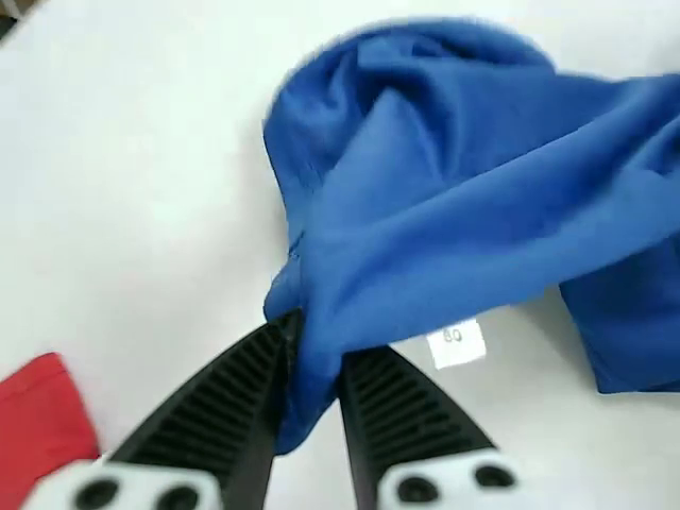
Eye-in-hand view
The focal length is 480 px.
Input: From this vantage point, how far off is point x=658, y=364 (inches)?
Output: 8.3 inches
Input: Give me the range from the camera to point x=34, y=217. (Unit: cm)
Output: 37.1 centimetres
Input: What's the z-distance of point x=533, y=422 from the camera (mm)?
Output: 264 millimetres
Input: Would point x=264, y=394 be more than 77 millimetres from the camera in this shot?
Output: Yep
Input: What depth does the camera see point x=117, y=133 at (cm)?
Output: 34.9 centimetres
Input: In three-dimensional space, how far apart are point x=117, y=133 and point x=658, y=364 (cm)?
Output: 35.8 centimetres
